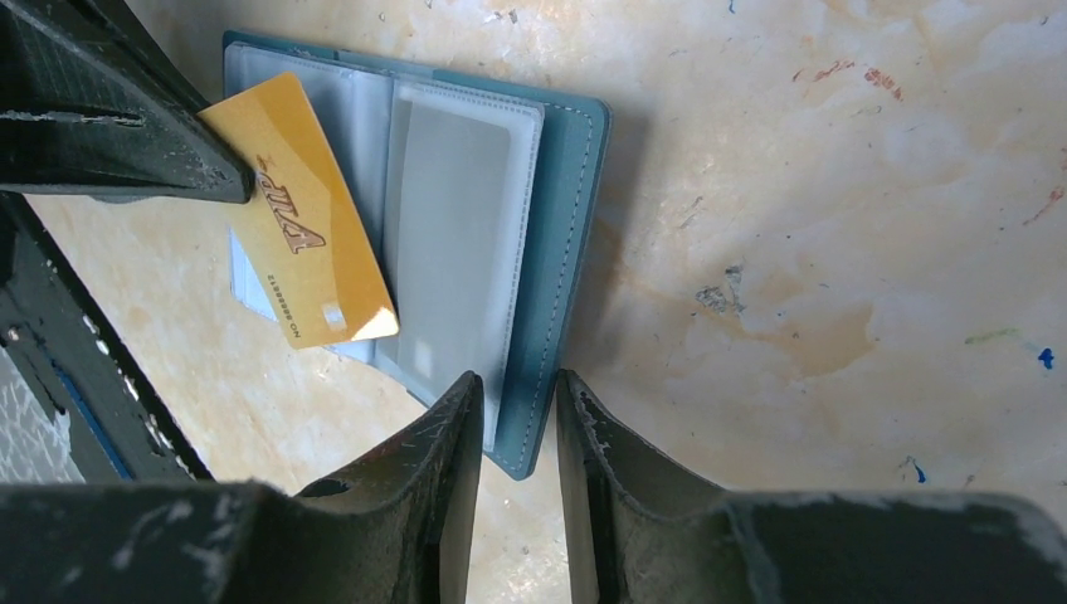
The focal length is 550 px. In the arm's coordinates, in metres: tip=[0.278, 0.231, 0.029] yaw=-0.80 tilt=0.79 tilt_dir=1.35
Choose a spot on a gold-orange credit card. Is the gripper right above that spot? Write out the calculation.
Gold-orange credit card: at (298, 225)
Going straight down, the gripper lands at: (519, 380)
Error right in the image ≈ -0.083 m
Error up in the image ≈ 0.038 m
Image right, in the arm's axes = (cos(yaw), sin(yaw)) = (cos(-0.80), sin(-0.80)) = (0.697, -0.717)
Image up, in the arm's axes = (-sin(yaw), cos(yaw)) = (0.717, 0.697)
Move = error right · image right + error up · image up = -0.083 · (0.697, -0.717) + 0.038 · (0.717, 0.697) = (-0.031, 0.086) m
Target = tip + move = (0.278, 0.231) + (-0.031, 0.086) = (0.247, 0.317) m
Distance to move = √((-0.031)² + 0.086²) = 0.091 m
Lined up (within 0.02 m)? 0.091 ≥ 0.02, so no
